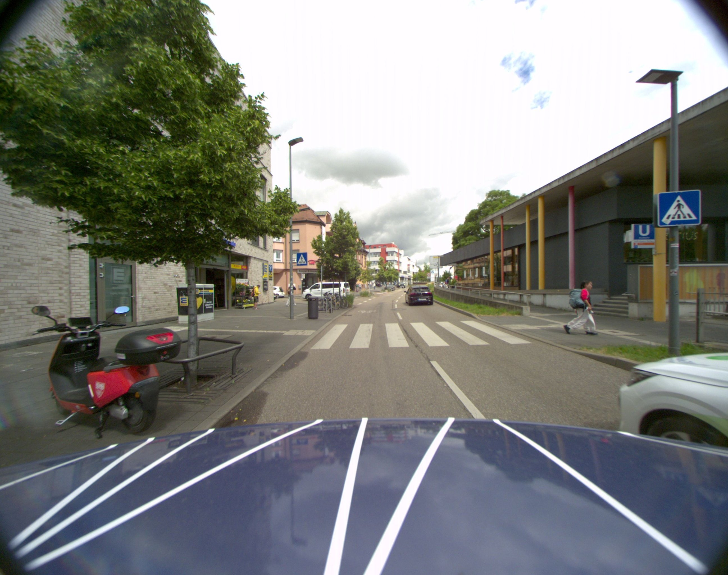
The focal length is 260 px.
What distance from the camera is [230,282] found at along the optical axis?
1632 centimetres

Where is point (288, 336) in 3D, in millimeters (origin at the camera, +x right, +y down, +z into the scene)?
(-2580, 1535, 8547)

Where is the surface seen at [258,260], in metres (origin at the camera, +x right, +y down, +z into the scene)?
(-8.08, -2.28, 19.26)

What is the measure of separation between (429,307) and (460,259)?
12401 mm

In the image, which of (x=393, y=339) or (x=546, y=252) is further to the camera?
(x=546, y=252)

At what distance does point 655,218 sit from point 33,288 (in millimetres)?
13354

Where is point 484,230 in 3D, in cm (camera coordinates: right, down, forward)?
(2290, -1155, 4920)

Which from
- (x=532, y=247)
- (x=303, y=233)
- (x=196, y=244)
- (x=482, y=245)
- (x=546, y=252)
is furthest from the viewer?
(x=303, y=233)

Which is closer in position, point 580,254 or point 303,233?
point 580,254

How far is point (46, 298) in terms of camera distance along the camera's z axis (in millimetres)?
6467

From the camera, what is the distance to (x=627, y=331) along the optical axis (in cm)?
819

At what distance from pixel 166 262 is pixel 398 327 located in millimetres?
8128

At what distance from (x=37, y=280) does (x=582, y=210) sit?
66.6 feet

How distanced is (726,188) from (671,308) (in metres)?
7.12

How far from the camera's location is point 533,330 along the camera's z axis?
861 cm

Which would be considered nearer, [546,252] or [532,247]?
[546,252]

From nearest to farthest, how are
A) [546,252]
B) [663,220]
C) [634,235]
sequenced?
[663,220] → [634,235] → [546,252]

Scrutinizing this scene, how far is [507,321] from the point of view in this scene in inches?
417

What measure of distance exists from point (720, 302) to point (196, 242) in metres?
15.9

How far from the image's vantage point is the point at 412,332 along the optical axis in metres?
9.17

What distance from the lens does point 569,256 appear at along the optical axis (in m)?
13.8

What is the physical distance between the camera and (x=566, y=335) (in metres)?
7.16

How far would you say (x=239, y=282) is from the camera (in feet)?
55.6
